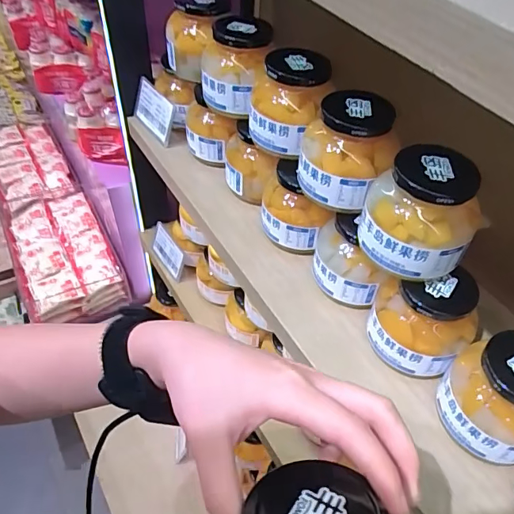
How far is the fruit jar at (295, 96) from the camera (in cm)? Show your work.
Opposite edges: (308, 49), (264, 151)
Physical size ≈ 11.3 cm
Apparent size = √((308 − 264)² + (151 − 49)²) = 111 px
Focal length ≈ 460 px
Distance = focal length × physical size / apparent size = 460 × 11.3 / 111 = 46.8 cm
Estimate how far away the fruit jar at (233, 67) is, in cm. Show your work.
Opposite edges: (253, 17), (218, 113)
Physical size ≈ 11.3 cm
Apparent size = √((253 − 218)² + (113 − 17)²) = 102 px
Distance = focal length × physical size / apparent size = 460 × 11.3 / 102 = 51.0 cm
